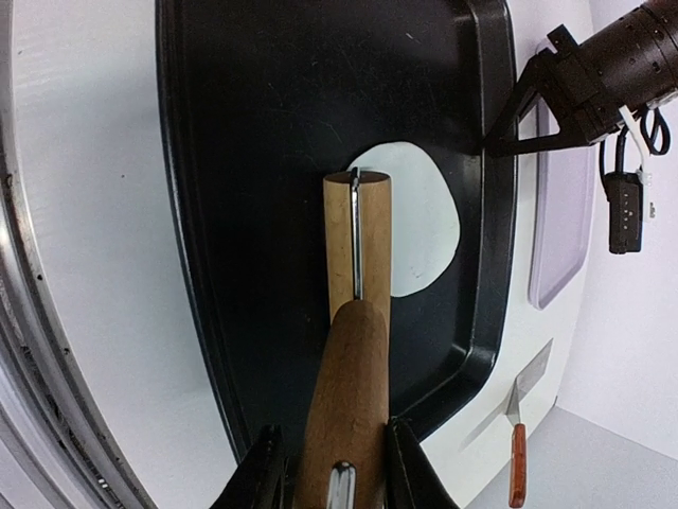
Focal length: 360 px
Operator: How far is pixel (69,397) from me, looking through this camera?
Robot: 0.122 meters from the camera.
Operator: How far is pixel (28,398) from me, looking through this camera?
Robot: 0.104 meters from the camera.
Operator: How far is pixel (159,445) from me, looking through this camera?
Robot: 0.150 meters from the camera.
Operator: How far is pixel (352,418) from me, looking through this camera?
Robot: 0.087 meters from the camera.
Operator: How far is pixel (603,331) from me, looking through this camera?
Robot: 0.566 meters from the camera.
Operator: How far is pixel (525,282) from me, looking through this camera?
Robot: 0.360 meters from the camera.
